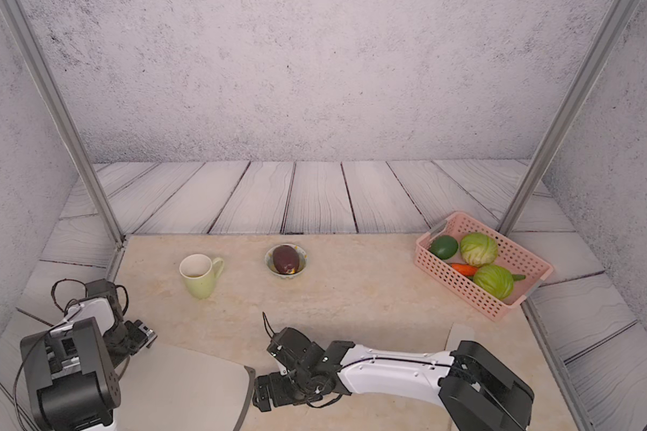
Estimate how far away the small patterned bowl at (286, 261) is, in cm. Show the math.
Edges: (265, 261), (307, 261)
Actual size ≈ 11.6 cm
Apparent size = 307 - 265 = 42 px
Focal length ≈ 410 px
Depth = focal length * actual size / apparent size = 410 * 11.6 / 42 = 113.2 cm
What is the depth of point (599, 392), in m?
0.891
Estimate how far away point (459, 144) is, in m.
1.047
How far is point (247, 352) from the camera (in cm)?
98.6
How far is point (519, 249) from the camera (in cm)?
109.6
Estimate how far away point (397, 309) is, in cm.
107.0
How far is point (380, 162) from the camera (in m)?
1.080
